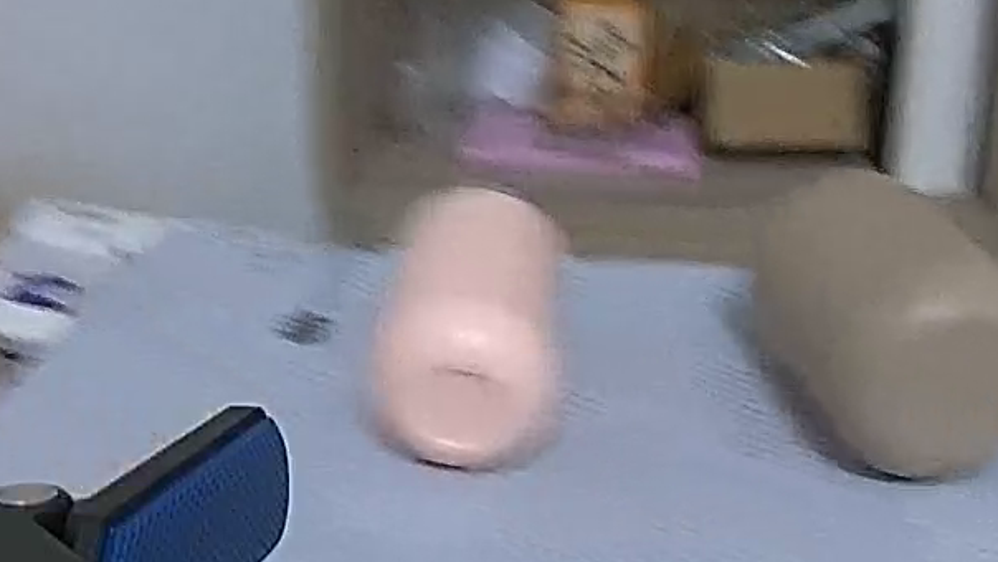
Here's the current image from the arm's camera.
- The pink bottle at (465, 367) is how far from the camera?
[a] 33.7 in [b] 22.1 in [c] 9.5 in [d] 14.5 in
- [d]
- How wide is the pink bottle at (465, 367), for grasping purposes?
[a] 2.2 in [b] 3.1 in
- [a]
